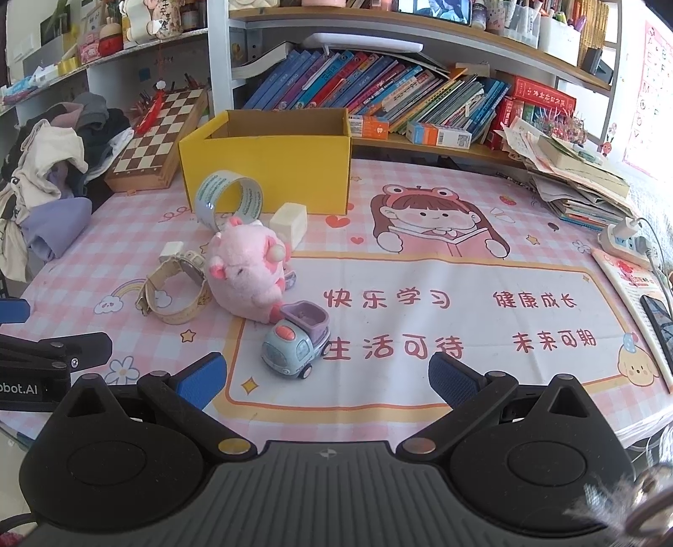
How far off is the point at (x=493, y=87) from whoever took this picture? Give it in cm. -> 57 centimetres
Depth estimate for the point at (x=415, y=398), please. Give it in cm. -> 24 centimetres
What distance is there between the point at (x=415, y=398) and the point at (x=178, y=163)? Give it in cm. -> 58 centimetres
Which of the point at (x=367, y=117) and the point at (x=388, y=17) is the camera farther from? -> The point at (x=367, y=117)
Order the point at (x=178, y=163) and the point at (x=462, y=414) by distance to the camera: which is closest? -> The point at (x=462, y=414)
